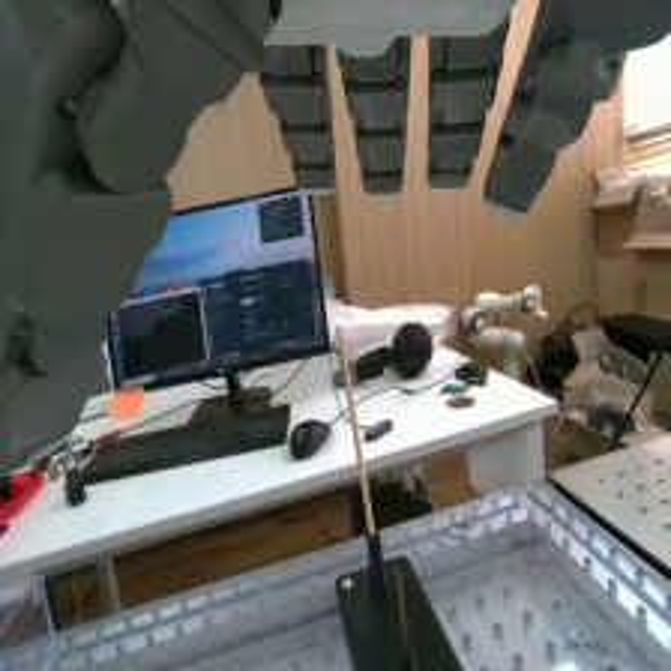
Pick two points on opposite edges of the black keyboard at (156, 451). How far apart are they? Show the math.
True size ~ 42.9 cm
Endpoints: (86, 466), (285, 425)
Size in pixels = sqrt((285 - 86)**2 + (466 - 425)**2) = 203 px
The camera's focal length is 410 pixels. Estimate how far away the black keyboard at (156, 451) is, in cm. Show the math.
Depth = focal length * true size / size in pixels = 410 * 42.9 / 203 = 86.6 cm
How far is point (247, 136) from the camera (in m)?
2.650
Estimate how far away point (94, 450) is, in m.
0.958
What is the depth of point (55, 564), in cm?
62.4
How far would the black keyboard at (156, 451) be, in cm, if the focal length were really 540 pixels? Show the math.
Depth = focal length * true size / size in pixels = 540 * 42.9 / 203 = 114.1 cm
